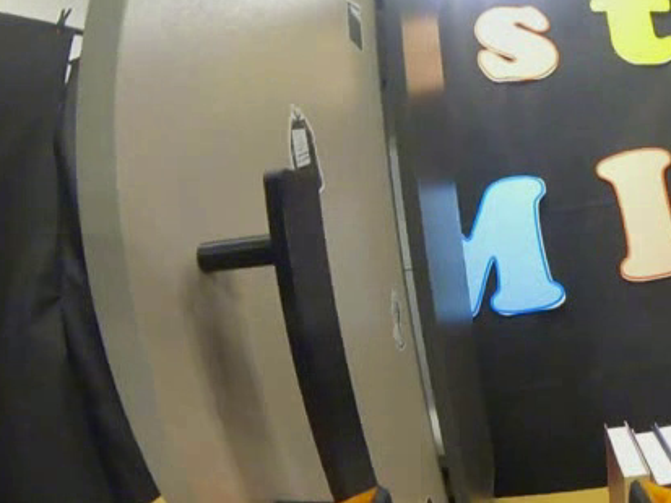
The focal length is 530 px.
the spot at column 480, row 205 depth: 105 centimetres
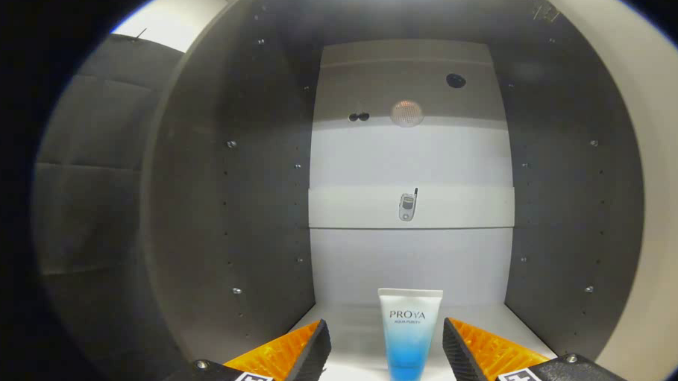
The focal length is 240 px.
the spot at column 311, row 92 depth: 42 centimetres
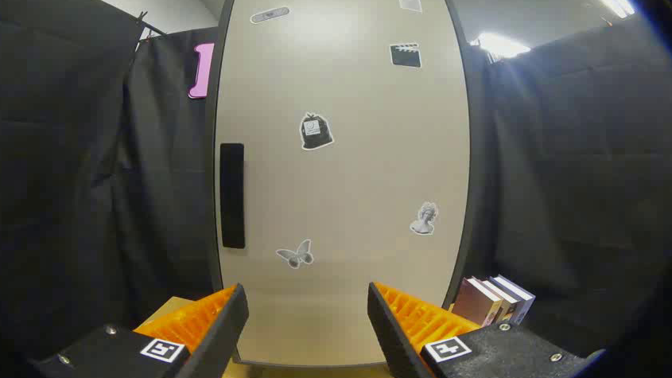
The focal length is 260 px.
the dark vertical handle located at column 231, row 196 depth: 31 centimetres
